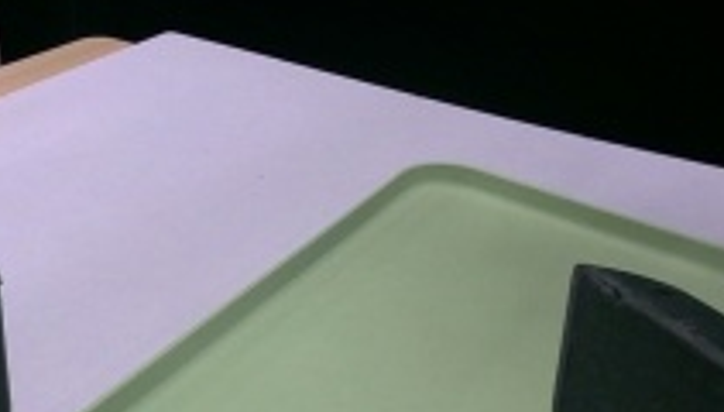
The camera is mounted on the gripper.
Operator: What is the depth value of the surface at (396, 115)?
Robot: 58.7cm
Operator: What is the depth value of the surface at (355, 403)?
Robot: 31.0cm
Operator: What is the depth value of the surface at (341, 63)?
Robot: 107.0cm
